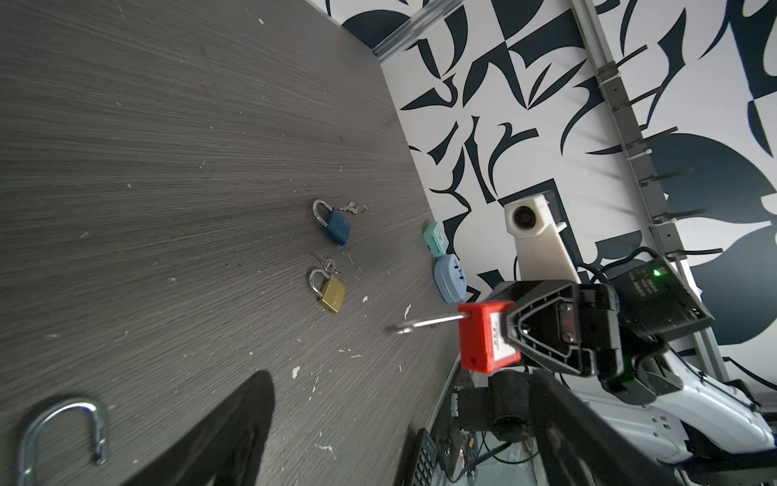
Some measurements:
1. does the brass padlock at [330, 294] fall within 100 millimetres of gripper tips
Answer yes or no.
no
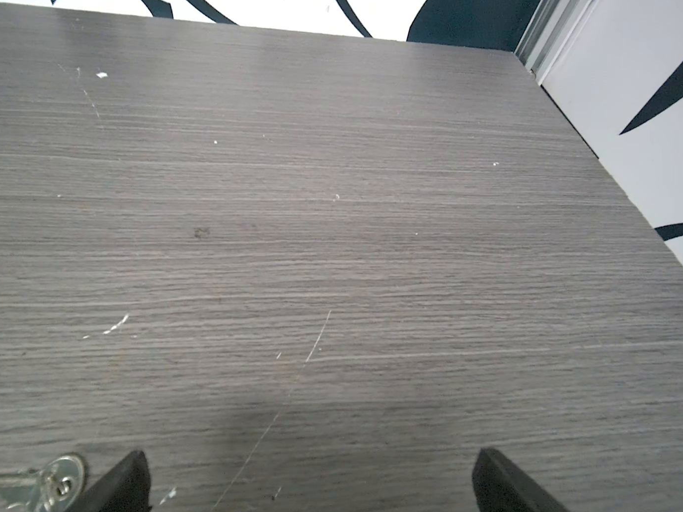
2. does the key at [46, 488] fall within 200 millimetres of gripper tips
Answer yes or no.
yes
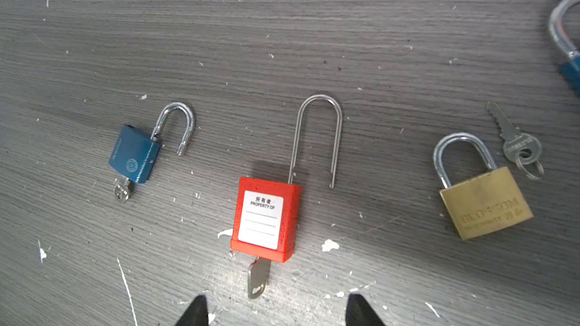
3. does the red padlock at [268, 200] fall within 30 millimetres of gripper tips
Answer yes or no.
no
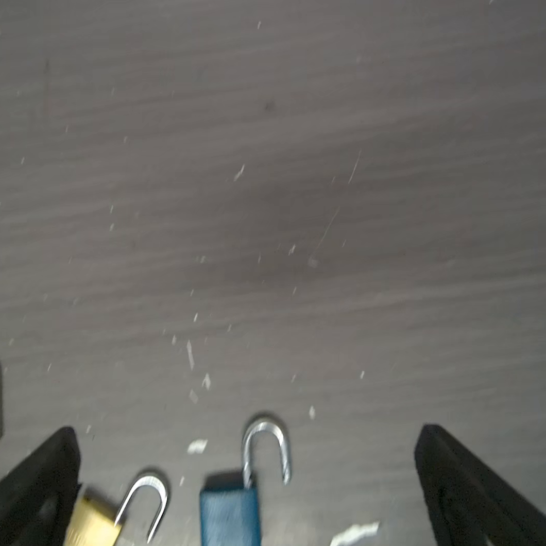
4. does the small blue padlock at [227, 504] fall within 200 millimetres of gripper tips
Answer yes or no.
yes
